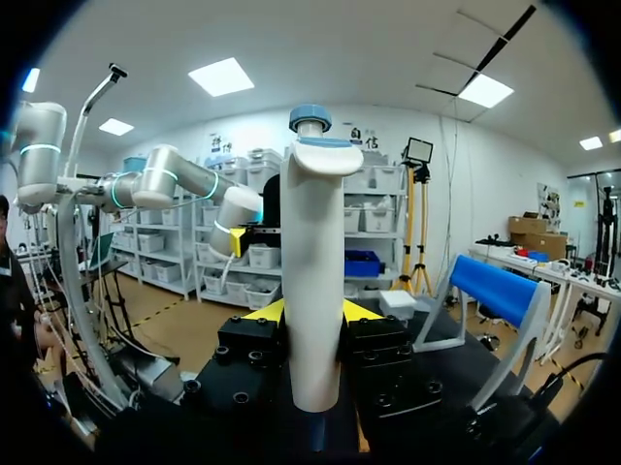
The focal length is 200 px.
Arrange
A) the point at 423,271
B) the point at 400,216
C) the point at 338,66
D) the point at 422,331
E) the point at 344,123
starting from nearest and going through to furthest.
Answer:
1. the point at 422,331
2. the point at 338,66
3. the point at 423,271
4. the point at 400,216
5. the point at 344,123

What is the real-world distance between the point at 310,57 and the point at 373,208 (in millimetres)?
1619

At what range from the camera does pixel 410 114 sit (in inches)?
90.35

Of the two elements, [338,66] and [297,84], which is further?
[297,84]

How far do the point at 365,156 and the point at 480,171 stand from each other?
1.843 metres

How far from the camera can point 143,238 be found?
2282 millimetres

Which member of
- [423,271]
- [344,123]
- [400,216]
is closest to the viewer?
[423,271]

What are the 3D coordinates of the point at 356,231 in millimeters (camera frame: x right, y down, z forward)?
(388, 43, 1882)

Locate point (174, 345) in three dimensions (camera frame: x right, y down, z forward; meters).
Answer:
(-1.221, 1.035, 1.236)

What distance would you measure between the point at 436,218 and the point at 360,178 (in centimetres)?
124.2

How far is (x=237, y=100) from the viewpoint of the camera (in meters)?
2.217

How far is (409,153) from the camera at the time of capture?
1596 mm

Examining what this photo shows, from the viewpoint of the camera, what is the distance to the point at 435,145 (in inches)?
89.72

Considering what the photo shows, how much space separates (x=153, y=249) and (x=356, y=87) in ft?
11.717

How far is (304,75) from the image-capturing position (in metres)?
1.780

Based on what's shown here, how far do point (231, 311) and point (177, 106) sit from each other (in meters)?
2.857

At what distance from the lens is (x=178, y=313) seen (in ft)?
5.866

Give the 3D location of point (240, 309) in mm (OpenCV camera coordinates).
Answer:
(-871, 971, 2137)

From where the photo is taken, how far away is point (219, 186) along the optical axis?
0.669 meters

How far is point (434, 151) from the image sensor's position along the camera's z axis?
2285 mm

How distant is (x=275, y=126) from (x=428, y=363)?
2.864 metres

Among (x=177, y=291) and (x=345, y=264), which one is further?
(x=177, y=291)

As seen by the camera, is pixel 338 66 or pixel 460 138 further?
pixel 460 138
